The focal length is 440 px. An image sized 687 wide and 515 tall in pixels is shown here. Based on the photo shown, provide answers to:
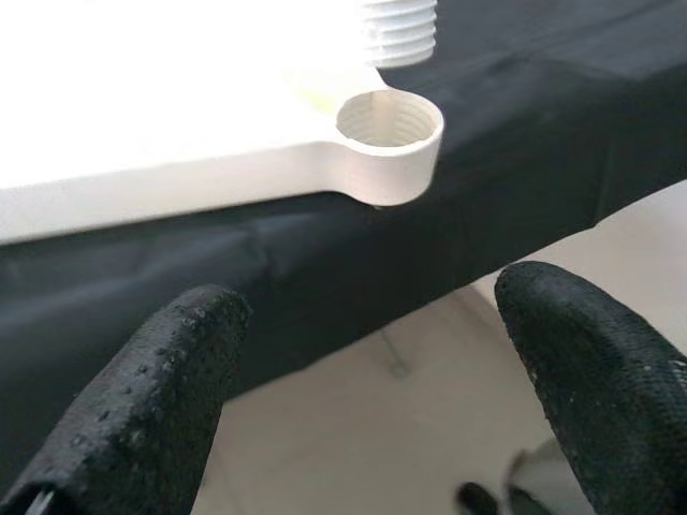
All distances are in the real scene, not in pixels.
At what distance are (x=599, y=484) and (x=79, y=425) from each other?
0.077 m

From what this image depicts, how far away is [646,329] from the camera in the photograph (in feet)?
0.224

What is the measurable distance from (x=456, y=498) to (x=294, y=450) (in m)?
0.303

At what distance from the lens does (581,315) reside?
0.245 feet

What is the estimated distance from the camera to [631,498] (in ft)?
0.203

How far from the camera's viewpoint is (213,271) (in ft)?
0.754

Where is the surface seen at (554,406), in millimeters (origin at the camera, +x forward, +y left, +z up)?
(81, -39, -28)

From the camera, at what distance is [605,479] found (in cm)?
6.7

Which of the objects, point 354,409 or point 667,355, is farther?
point 354,409

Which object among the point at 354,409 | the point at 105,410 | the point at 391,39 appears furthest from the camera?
the point at 354,409

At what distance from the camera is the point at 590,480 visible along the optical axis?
7.1 centimetres

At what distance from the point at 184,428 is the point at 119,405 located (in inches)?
0.50

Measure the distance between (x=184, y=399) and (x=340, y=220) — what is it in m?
0.189

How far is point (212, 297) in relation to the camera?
8.6 centimetres

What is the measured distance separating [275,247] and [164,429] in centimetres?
18.1

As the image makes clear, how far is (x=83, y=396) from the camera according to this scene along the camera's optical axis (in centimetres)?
6.0

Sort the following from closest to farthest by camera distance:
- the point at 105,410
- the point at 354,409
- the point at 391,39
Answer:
1. the point at 105,410
2. the point at 391,39
3. the point at 354,409

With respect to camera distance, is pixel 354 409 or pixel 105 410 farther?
pixel 354 409

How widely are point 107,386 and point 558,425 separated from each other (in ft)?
0.254

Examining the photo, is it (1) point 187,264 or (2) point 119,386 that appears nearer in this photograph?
(2) point 119,386

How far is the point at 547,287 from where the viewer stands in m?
0.085

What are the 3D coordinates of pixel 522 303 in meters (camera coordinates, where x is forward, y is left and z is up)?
(0.090, -0.037, -0.009)

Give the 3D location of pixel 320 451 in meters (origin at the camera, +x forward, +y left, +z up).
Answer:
(0.803, 0.046, -0.357)
